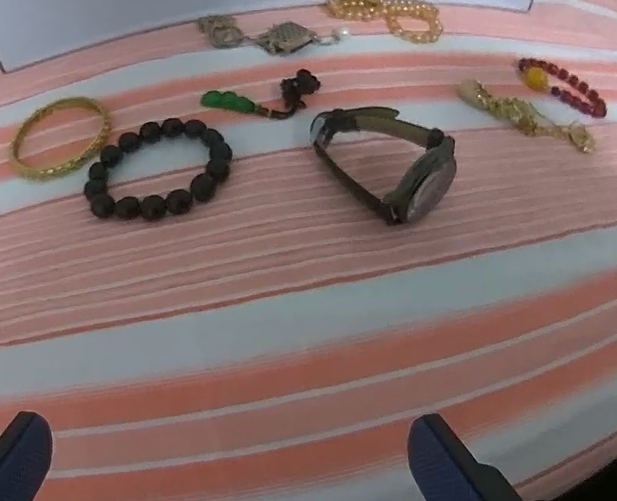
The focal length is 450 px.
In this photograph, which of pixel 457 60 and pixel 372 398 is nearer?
pixel 372 398

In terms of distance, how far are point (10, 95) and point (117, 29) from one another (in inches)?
3.66

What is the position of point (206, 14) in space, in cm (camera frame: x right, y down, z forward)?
(-6.9, -18.1, 30.0)

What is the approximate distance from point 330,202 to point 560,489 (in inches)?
6.80

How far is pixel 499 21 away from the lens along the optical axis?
343mm

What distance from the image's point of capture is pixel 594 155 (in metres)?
0.26

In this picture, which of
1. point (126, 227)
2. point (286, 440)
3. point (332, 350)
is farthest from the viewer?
point (126, 227)

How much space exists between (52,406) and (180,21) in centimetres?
28.0

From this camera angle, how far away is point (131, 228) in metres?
0.20

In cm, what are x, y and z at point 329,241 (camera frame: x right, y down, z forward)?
(1.0, -0.4, 20.5)

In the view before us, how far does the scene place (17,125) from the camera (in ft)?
0.78

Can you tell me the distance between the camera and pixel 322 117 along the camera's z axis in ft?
0.72

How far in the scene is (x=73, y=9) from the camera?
254 millimetres

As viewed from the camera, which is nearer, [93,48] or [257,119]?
[257,119]

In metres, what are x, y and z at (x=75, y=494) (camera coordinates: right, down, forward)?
(-0.087, 0.094, 0.136)

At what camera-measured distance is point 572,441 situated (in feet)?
0.54

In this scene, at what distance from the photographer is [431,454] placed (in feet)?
0.32

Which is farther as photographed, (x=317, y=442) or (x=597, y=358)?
(x=597, y=358)

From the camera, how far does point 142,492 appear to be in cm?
14.1

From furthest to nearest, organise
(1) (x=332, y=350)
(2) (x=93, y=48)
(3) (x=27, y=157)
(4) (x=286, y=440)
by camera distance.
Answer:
(2) (x=93, y=48) → (3) (x=27, y=157) → (1) (x=332, y=350) → (4) (x=286, y=440)

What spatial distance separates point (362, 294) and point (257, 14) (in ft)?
0.78

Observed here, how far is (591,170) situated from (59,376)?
32.6 cm

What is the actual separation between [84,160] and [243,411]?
16.1 centimetres
